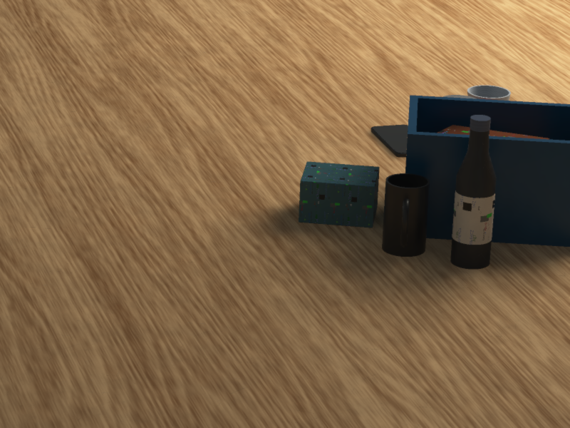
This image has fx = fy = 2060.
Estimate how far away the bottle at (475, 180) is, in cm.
316.4
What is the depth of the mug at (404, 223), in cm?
322.7
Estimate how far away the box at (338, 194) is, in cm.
326.4
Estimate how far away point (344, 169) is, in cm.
331.3
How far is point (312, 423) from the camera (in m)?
2.621
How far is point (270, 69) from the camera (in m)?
4.053
